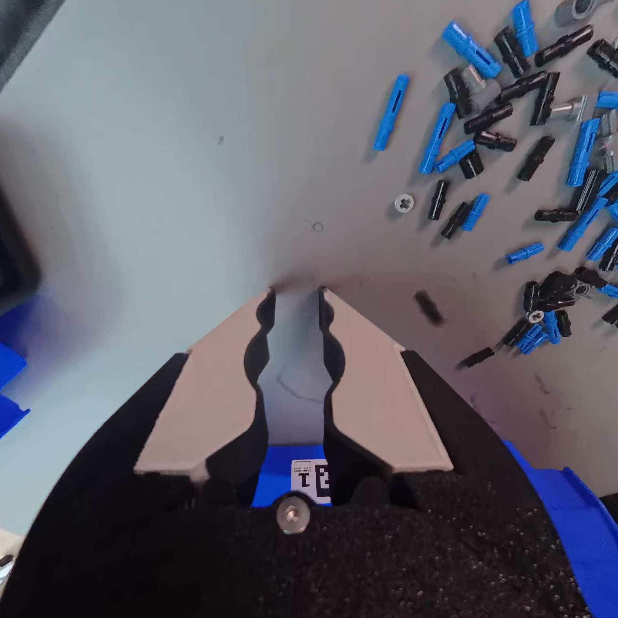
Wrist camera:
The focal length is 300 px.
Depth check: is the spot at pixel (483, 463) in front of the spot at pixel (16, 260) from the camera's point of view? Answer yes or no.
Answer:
Yes.
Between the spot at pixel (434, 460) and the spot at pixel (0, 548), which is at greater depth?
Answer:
spot at pixel (0, 548)
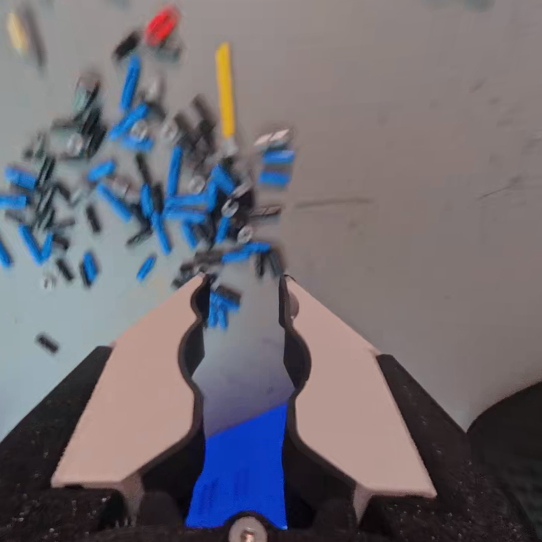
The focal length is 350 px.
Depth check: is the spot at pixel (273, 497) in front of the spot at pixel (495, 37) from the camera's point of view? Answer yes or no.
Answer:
Yes.
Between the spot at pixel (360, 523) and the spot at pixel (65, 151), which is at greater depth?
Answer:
spot at pixel (65, 151)
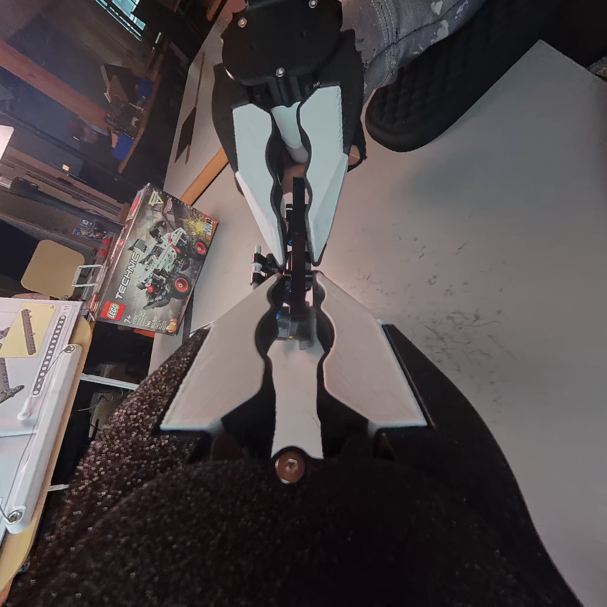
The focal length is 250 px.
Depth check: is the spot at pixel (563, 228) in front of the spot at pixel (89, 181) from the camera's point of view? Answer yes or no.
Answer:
Yes.
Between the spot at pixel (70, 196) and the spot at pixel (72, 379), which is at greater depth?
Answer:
spot at pixel (70, 196)
